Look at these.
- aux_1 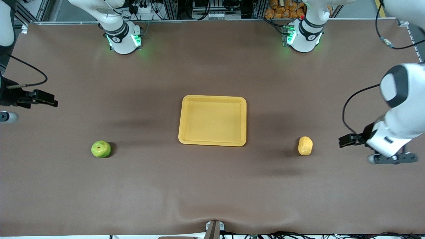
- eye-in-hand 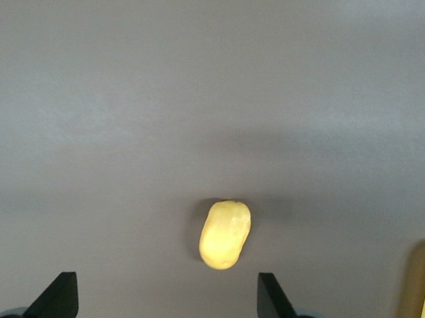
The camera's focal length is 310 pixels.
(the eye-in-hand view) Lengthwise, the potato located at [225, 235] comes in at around 3.6 inches.
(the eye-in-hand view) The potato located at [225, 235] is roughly 2.2 inches across.
